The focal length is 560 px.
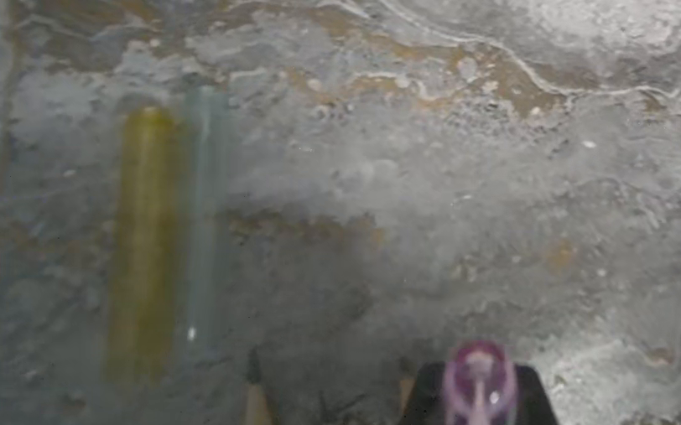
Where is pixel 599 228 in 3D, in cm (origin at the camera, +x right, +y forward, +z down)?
(6.4, 13.3, 0.4)

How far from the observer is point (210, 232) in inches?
4.88

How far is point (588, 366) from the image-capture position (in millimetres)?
134

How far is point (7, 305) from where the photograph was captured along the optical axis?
12.2cm

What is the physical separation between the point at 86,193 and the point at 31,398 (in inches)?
1.32

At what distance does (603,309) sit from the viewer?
13.4 centimetres

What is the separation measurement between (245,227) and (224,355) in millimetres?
23

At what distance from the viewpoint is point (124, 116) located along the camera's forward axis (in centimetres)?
12.1

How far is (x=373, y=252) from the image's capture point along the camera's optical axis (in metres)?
0.127

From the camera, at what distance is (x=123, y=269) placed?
4.85 inches

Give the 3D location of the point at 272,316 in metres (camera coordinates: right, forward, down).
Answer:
(-0.012, 0.126, 0.018)

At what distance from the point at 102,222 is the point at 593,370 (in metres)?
0.110

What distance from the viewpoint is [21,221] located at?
12.1 centimetres

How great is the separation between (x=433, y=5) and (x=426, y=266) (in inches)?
2.19

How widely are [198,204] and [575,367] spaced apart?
0.091 meters

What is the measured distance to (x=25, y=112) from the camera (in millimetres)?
120

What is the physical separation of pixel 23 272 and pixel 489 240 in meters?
0.088

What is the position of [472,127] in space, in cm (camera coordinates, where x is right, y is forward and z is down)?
(3.1, 12.8, -1.8)
